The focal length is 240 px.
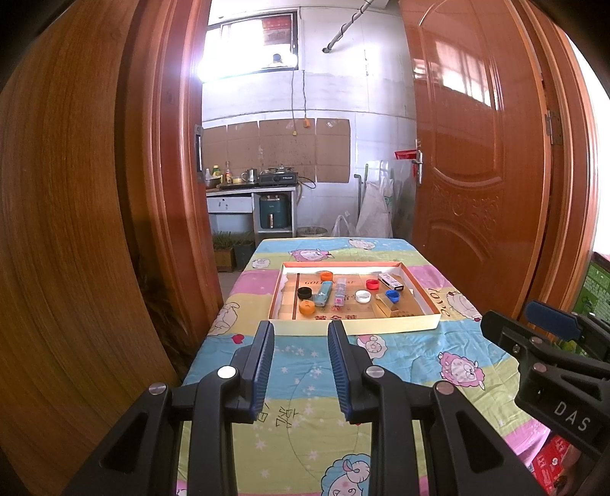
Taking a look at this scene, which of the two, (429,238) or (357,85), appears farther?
(357,85)

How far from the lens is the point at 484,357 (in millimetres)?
281

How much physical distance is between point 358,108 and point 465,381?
242.0 cm

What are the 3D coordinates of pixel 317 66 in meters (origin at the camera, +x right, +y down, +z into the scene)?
(0.145, -2.025, 1.728)

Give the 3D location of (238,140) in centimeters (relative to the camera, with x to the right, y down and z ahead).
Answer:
(-65.7, -127.9, 206.7)

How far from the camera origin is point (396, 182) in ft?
6.746

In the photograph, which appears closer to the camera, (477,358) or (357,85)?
(477,358)

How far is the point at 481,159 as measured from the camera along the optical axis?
0.580 metres

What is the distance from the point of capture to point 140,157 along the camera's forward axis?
22.5 centimetres

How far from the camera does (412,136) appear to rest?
1.971 meters

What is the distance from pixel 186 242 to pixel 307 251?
44.6cm

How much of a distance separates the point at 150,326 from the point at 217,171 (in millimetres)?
2273

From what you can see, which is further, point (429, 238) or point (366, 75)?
point (366, 75)

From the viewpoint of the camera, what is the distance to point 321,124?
1.992 m

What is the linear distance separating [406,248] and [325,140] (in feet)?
5.769

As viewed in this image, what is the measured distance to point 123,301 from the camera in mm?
196

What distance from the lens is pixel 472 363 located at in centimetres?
27.5

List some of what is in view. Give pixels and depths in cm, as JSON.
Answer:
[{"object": "colourful sheep-print cloth", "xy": [404, 366], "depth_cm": 29.8}, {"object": "black cap", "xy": [304, 293], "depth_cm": 47.9}, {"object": "white cap", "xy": [362, 296], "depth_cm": 46.4}, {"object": "shallow cardboard box lid", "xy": [352, 324], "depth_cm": 36.0}, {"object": "teal tube", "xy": [323, 295], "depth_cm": 46.0}, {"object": "blue cap", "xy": [392, 295], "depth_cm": 45.9}]
